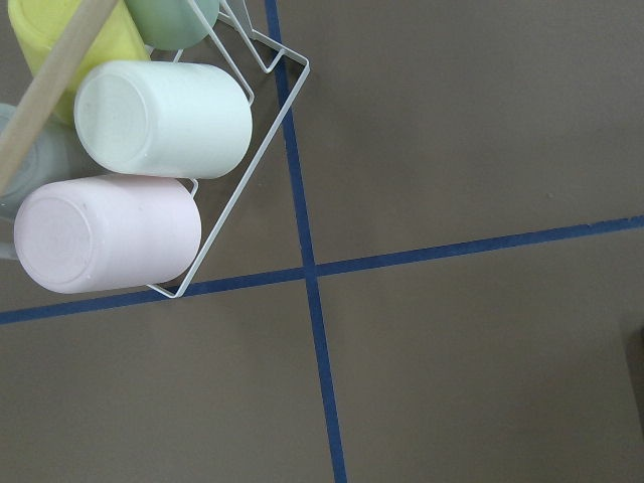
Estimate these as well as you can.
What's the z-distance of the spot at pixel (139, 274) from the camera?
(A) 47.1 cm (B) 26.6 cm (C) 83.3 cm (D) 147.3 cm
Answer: B
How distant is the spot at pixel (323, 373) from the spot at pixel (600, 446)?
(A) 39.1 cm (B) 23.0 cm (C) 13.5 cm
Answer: B
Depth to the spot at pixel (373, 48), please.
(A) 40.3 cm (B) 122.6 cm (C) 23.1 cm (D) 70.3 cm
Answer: A
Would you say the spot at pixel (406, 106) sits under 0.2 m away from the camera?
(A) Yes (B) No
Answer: B
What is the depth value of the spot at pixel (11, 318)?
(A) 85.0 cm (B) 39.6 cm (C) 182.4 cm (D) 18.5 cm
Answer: B
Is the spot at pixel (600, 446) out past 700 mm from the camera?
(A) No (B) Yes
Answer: A
